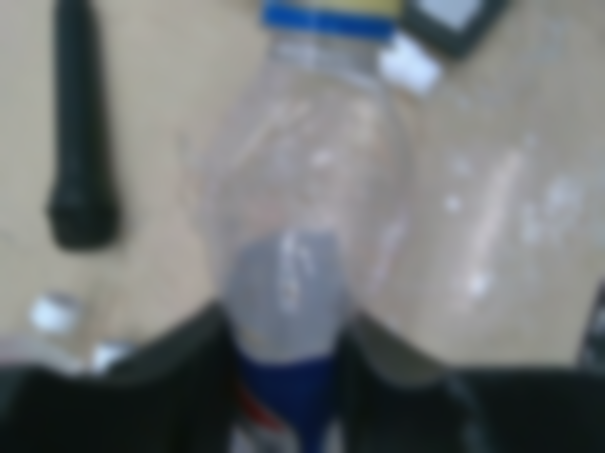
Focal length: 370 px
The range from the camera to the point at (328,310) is 9.1 centimeters.
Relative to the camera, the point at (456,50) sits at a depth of 25.4 centimeters.
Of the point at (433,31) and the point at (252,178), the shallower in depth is the point at (252,178).
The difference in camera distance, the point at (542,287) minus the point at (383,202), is 15.8 centimeters.
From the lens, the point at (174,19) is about 32.3 centimeters away.
